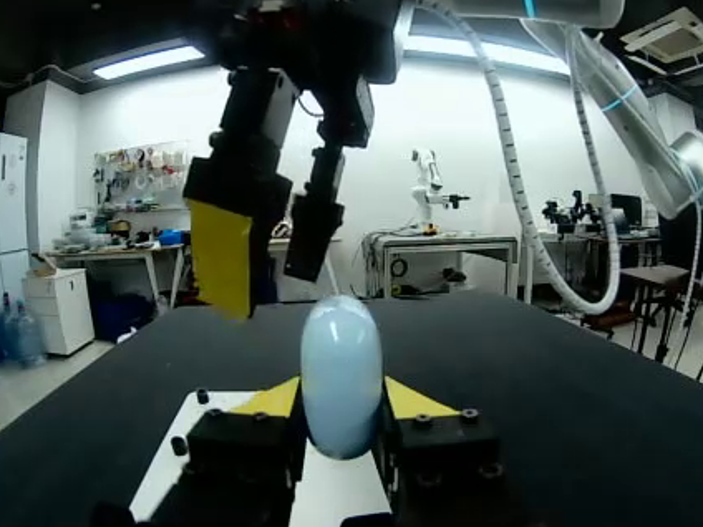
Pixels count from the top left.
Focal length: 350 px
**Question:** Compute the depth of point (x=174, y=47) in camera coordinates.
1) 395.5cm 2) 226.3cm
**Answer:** 2) 226.3cm

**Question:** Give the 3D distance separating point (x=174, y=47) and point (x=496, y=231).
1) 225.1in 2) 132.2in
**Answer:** 2) 132.2in

